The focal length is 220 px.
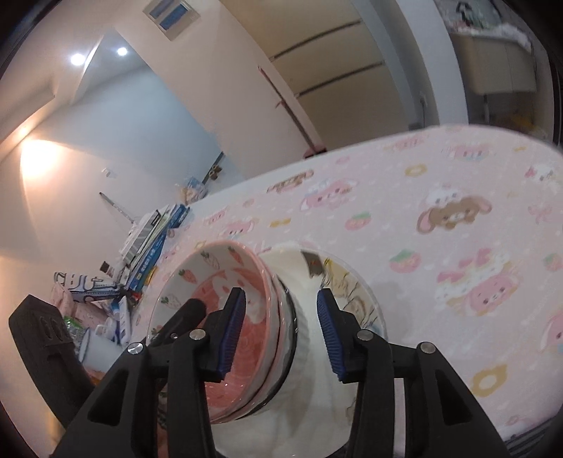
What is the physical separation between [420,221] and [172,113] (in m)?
3.73

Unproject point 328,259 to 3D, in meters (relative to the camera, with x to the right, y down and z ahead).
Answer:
(0.039, 0.019, 0.178)

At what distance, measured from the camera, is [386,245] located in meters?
0.21

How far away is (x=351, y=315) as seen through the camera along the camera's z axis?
92 millimetres

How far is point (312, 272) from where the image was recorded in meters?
0.20

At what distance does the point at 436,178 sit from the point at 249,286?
258 millimetres

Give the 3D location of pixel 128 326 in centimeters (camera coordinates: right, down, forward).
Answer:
(-36.3, 21.1, 38.8)

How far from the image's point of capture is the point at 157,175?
8.016 feet

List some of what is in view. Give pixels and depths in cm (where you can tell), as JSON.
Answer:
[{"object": "white plate", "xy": [355, 289], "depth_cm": 15.3}, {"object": "pink bowl", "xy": [225, 282], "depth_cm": 16.8}, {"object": "dark-rimmed white bowl", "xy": [292, 338]}]

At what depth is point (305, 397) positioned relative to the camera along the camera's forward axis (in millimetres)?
145

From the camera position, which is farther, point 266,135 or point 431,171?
point 266,135

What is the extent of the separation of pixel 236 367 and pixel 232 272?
0.07 metres

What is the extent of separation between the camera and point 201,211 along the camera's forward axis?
21.70 inches

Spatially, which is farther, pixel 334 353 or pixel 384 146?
pixel 384 146

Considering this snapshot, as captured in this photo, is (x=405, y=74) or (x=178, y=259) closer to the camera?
(x=178, y=259)

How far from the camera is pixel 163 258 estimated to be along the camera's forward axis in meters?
0.51

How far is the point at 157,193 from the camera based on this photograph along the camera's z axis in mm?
2404

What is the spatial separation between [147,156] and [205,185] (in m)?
1.07
